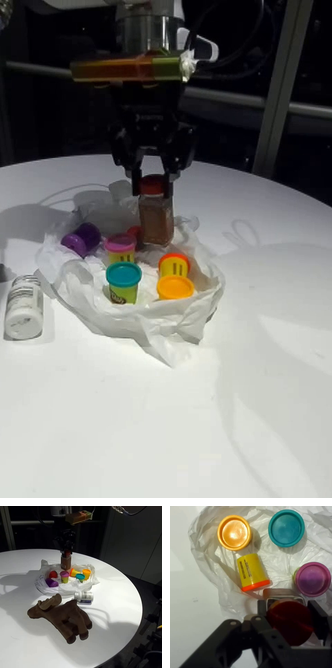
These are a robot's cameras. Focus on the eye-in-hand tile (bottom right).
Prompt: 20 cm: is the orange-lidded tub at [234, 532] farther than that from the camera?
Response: yes

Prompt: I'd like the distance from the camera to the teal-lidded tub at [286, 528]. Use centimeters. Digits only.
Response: 23.4

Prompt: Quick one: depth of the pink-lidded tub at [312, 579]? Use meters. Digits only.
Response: 0.238

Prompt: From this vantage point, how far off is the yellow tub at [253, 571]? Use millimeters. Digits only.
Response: 262

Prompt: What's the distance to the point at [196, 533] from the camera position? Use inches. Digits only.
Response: 9.4

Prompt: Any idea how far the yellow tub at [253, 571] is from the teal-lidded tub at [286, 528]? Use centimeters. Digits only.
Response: 8.1

